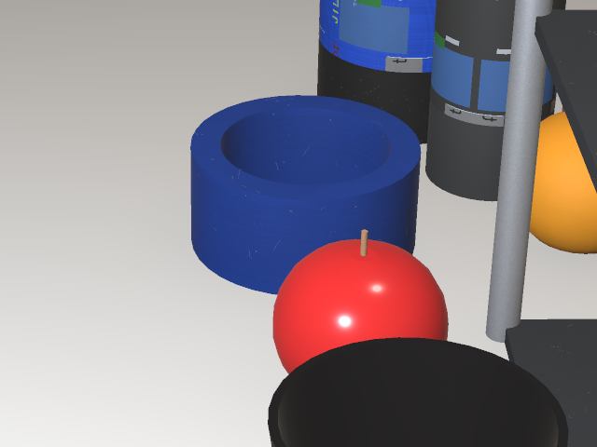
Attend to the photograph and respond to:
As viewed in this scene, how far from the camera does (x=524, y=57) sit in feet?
2.19

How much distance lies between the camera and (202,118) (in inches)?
35.73

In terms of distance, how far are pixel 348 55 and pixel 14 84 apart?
0.618 ft

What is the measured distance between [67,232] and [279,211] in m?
0.12

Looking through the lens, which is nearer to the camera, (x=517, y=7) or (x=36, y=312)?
(x=517, y=7)

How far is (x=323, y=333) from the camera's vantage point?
0.65 metres

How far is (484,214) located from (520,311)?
0.11m

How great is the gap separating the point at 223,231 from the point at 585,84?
0.21 meters

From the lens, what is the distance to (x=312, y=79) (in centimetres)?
95.3

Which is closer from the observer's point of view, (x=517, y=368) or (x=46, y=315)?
(x=517, y=368)

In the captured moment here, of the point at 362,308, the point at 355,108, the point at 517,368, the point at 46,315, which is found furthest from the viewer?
the point at 355,108

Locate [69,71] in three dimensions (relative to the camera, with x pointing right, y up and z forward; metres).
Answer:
(-0.125, 0.083, 0.955)

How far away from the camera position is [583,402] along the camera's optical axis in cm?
68.2

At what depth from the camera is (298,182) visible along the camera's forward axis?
83.1cm

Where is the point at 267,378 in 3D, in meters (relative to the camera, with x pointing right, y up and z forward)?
(-0.013, -0.062, 0.704)

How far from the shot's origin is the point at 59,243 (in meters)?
0.79

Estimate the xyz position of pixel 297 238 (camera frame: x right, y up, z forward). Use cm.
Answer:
(-0.1, -0.7, 74.4)

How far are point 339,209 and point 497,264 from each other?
0.07 metres

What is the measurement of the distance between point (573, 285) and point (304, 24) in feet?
1.01

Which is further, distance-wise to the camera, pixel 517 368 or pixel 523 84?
pixel 523 84

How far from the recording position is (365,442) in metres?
0.58

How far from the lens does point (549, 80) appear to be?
32.21 inches

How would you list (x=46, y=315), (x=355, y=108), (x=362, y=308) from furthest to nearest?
1. (x=355, y=108)
2. (x=46, y=315)
3. (x=362, y=308)
